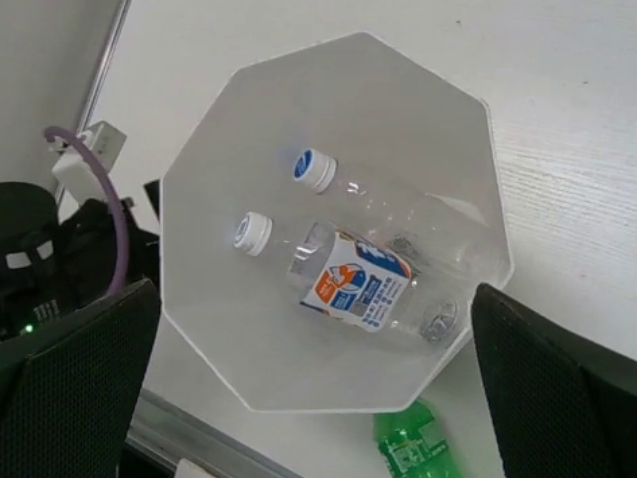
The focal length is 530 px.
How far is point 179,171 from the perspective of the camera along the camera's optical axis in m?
0.34

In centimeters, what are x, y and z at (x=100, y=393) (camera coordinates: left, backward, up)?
(4.7, -11.6, -3.4)

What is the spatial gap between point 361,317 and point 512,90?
0.985 feet

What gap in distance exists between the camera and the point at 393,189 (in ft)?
1.41

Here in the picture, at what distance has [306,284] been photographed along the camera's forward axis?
1.284 ft

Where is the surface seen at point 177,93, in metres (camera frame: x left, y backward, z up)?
(0.195, -0.731, 0.201)

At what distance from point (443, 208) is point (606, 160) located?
0.19 m

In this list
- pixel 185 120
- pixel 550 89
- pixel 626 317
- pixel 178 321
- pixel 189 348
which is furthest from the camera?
pixel 185 120

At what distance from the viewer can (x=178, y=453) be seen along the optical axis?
65.2 cm

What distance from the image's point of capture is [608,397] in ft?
0.24

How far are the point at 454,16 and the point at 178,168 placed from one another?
15.33 inches

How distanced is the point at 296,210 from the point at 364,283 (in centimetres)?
8.2

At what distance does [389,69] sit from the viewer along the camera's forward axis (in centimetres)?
30.2

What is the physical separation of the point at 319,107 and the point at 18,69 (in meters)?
0.61

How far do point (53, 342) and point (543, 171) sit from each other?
50.2 centimetres

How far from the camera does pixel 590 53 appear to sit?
50.7 cm

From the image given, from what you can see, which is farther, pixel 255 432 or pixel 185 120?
pixel 185 120

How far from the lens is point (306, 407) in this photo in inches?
11.06

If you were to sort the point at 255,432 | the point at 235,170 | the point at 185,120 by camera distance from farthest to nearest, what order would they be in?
1. the point at 185,120
2. the point at 255,432
3. the point at 235,170

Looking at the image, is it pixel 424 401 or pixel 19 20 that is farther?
pixel 19 20

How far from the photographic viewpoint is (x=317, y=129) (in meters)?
0.39

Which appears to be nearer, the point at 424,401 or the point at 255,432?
the point at 424,401

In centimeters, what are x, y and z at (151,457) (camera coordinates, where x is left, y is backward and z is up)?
(20.7, -65.9, -27.0)
